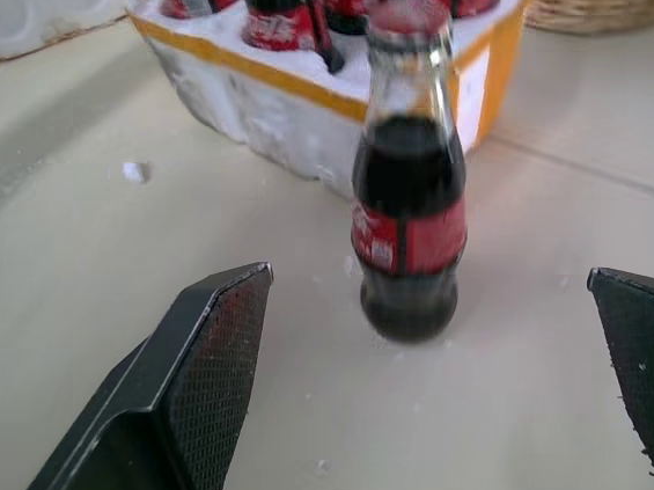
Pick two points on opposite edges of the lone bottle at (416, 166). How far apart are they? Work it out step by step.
Physical size ≈ 4.6 cm
Endpoints: (353, 166), (464, 166)
Apparent size = 464 − 353 = 111 px
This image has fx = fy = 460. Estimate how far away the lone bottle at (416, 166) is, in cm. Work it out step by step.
Distance = focal length × physical size ÷ apparent size = 460 × 4.6 ÷ 111 = 19.1 cm
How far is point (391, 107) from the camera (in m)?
0.168
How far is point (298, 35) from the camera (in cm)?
27.6
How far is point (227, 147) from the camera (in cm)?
38.1
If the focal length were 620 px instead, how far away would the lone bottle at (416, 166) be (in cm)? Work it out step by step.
Distance = focal length × physical size ÷ apparent size = 620 × 4.6 ÷ 111 = 25.7 cm
